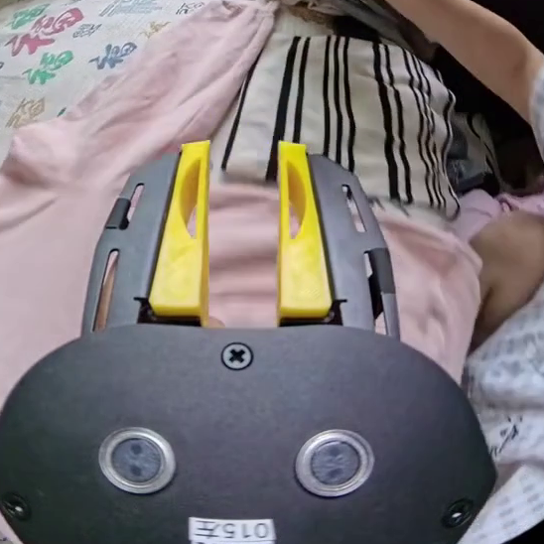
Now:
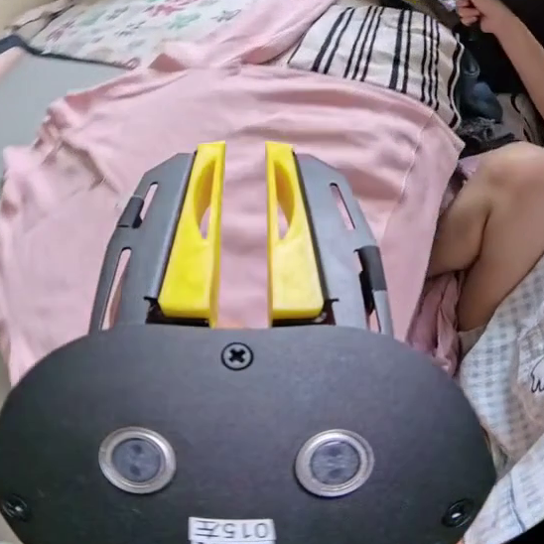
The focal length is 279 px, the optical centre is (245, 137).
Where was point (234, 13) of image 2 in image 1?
[126, 49]
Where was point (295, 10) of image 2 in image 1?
[219, 43]
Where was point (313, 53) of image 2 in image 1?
[261, 142]
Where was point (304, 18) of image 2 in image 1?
[232, 61]
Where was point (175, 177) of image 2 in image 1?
moved
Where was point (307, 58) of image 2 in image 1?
[253, 155]
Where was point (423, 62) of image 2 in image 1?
[418, 136]
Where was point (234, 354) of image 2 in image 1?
on the gripper
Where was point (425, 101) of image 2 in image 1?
[433, 211]
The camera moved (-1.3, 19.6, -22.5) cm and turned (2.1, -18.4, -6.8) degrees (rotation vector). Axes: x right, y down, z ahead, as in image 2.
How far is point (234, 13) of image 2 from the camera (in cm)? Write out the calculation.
Match in image 1: (126, 49)
Lens distortion: too large to triangulate
Depth by eye ≈ 77.1 cm
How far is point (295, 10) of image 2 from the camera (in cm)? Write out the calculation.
Match in image 1: (219, 43)
Lens distortion: too large to triangulate
Depth by eye ≈ 69.6 cm
